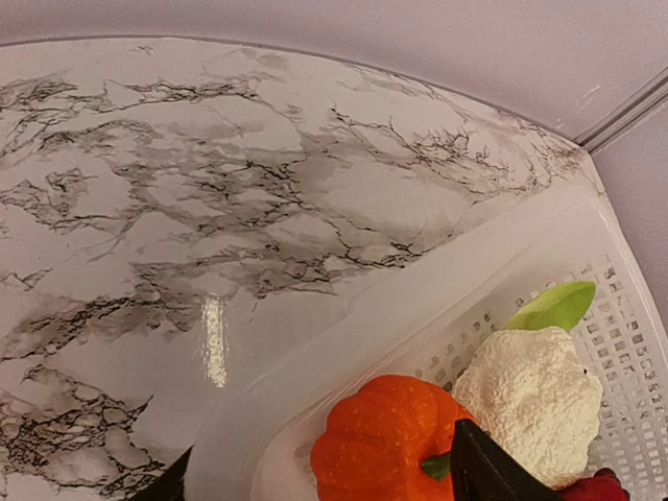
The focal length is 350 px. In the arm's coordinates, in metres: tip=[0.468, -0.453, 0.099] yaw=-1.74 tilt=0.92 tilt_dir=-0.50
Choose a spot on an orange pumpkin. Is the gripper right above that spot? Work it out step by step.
Orange pumpkin: pixel (398, 412)
Where the gripper would land: (277, 425)
Offset right in the image: about 0.030 m
Offset up in the image: about 0.007 m
Image right, in the arm's axes = (cos(yaw), sin(yaw)) = (cos(-1.74), sin(-1.74)) = (-0.168, -0.986)
Image up, in the arm's axes = (-sin(yaw), cos(yaw)) = (0.986, -0.168)
Move = offset right * image right + offset up * image up = 0.030 * (-0.168, -0.986) + 0.007 * (0.986, -0.168) = (0.002, -0.031) m
Goal = tip + move = (0.468, -0.453) + (0.002, -0.031) = (0.470, -0.484) m
Distance to move = sqrt(0.002^2 + (-0.031)^2) = 0.031 m
Lined up (within 0.02 m)? 0.031 >= 0.02, so no
